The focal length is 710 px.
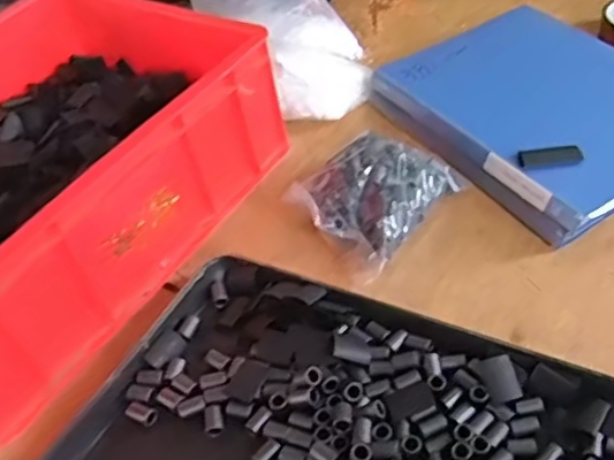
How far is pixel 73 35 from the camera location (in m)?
0.810

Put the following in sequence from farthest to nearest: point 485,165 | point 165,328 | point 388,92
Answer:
point 388,92, point 485,165, point 165,328

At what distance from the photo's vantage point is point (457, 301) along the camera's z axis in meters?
0.593

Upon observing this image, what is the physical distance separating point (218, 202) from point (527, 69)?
1.174ft

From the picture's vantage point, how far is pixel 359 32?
945 millimetres

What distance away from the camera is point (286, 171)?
0.745 m

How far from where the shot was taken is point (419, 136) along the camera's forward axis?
742mm

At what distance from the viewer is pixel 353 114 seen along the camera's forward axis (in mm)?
795

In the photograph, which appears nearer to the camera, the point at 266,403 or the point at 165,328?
the point at 266,403

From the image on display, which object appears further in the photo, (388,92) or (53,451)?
(388,92)

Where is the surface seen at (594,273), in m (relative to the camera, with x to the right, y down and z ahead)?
(0.247, 0.037, 0.588)

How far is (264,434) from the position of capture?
1.734 ft

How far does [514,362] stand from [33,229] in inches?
14.34

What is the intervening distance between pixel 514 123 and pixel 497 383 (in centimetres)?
34.2

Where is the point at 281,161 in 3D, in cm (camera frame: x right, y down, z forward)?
(-2.5, -7.2, 75.3)

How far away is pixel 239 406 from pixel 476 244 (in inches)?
9.97

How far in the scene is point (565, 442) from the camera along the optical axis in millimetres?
481

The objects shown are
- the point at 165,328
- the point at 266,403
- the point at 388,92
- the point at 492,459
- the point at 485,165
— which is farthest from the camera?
the point at 388,92

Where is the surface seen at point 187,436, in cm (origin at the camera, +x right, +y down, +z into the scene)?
(-8.7, 15.3, 54.1)

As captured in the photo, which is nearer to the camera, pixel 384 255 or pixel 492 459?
pixel 492 459

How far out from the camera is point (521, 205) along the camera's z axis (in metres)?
0.641

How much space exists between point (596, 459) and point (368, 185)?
30.0 cm

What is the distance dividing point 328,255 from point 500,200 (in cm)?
17.4
